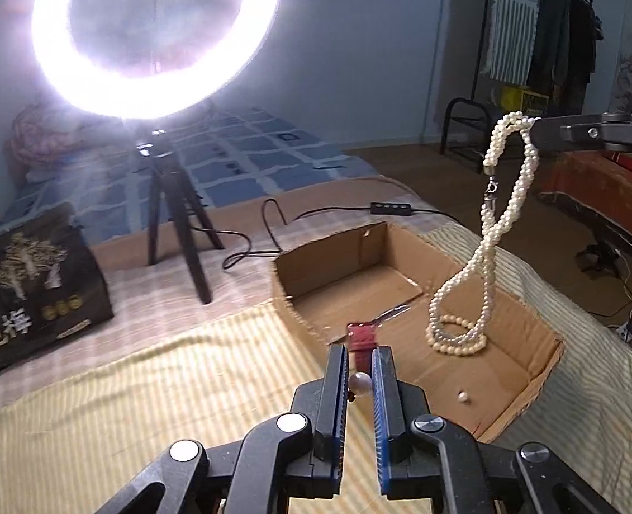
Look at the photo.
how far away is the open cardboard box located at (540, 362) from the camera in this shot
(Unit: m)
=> 0.272
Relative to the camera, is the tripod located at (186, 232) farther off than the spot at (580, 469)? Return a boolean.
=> true
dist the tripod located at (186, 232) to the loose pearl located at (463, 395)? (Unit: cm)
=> 33.7
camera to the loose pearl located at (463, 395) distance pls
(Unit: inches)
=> 10.5
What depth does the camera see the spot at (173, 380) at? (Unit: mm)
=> 294
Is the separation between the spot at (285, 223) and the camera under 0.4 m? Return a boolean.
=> false
